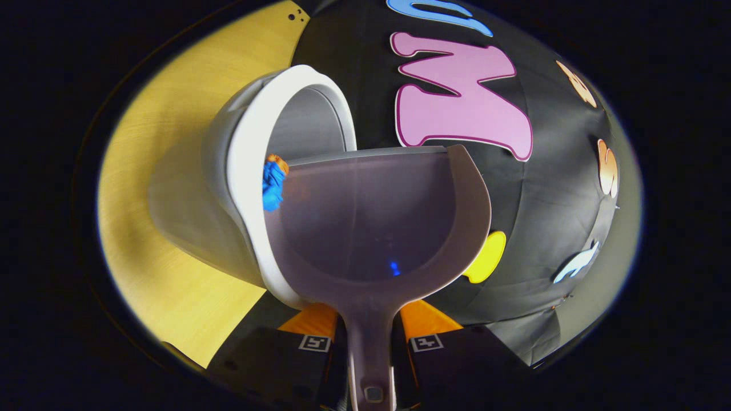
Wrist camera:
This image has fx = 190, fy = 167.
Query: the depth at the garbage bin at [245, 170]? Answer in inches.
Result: I'd say 2.6 inches.
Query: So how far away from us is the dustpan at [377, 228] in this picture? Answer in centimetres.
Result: It's roughly 16.2 centimetres from the lens.
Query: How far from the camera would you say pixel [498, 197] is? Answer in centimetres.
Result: I'd say 42.7 centimetres.
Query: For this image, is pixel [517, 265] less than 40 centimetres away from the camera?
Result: no
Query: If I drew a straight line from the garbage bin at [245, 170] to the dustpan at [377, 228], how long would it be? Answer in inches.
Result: ~4.8 inches
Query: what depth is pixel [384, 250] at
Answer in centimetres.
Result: It's roughly 15.6 centimetres from the lens.
